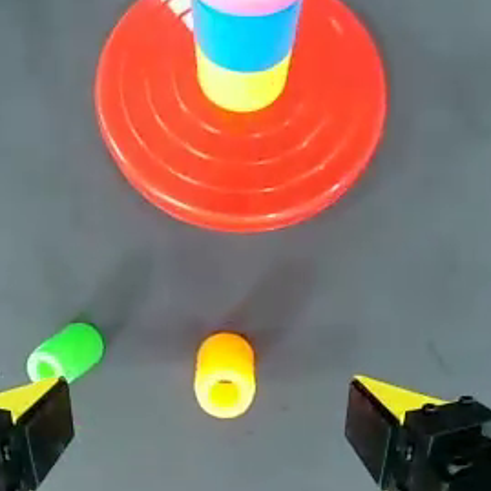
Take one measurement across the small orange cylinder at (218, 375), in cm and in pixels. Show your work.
Physical size ≈ 2.7 cm
Edges: (196, 375), (254, 375)
Size in pixels = 254 − 196 = 58 px
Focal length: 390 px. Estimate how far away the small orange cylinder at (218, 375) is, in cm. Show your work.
Depth = focal length × physical size ÷ size in pixels = 390 × 2.7 ÷ 58 = 18.2 cm
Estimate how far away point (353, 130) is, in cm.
19.4
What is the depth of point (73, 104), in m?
0.22
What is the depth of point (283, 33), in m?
0.13
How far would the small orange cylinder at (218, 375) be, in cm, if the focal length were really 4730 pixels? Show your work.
Depth = focal length × physical size ÷ size in pixels = 4730 × 2.7 ÷ 58 = 220.2 cm
